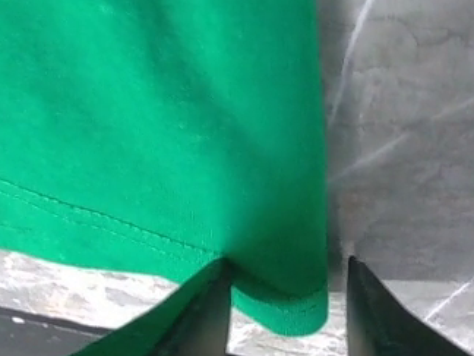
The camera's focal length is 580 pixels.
Could you tell me how far to the left or right the green cloth at [72, 44] is from the fingers, in cm? Return JSON. Use signs: + is right.
Answer:
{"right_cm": -4.0}
Along the approach direction, how far must the gripper still advance to reach the green cloth at [72, 44], in cm? Return JSON.
Answer:
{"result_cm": 1.2}
